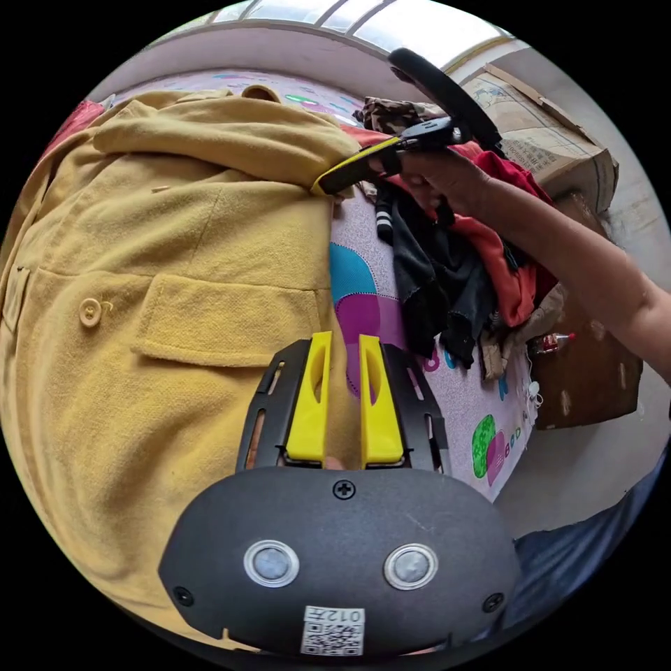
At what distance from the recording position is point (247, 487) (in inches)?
1.74

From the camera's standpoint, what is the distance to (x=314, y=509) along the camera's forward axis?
0.04 meters

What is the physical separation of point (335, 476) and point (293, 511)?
0.63 inches

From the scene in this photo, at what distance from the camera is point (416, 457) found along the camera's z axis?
0.194 ft

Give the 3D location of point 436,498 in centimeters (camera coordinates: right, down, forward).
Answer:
(2.9, 4.6, 4.2)

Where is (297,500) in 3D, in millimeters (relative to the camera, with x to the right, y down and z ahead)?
(-11, 44, 43)

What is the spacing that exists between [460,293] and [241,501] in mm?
242

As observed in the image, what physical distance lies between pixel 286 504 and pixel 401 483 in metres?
0.03

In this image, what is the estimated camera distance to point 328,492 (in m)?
0.04

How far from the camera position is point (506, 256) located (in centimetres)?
16.6

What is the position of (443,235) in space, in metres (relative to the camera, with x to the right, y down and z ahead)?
(0.113, -0.112, 0.177)

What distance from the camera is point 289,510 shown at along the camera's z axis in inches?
1.59

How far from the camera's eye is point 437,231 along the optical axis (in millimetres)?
177

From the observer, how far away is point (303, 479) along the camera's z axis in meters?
0.05

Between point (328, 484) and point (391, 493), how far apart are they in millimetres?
18

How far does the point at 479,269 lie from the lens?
18.6 cm
